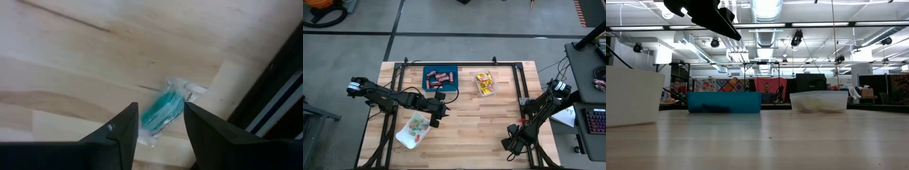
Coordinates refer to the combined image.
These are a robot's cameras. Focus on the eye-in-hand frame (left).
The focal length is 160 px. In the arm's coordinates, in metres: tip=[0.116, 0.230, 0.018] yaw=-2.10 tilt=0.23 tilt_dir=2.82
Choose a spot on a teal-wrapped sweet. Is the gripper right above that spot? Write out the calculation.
Teal-wrapped sweet: pixel (161, 112)
Going straight down, the gripper lands at: (161, 88)
Gap right in the image ≈ 0.000 m
Gap up in the image ≈ -0.024 m
Image right, in the arm's axes = (cos(yaw), sin(yaw)) = (cos(-2.10), sin(-2.10)) = (-0.505, -0.863)
Image up, in the arm's axes = (-sin(yaw), cos(yaw)) = (0.863, -0.505)
Move = gap right * image right + gap up * image up = 0.000 * (-0.505, -0.863) + (-0.024) * (0.863, -0.505) = (-0.021, 0.012) m
Target = tip + move = (0.116, 0.230) + (-0.021, 0.012) = (0.095, 0.242) m
Length of the move = sqrt((-0.021)^2 + 0.012^2) = 0.024 m
Lined up (within 0.02 m)? 0.024 >= 0.02, so no
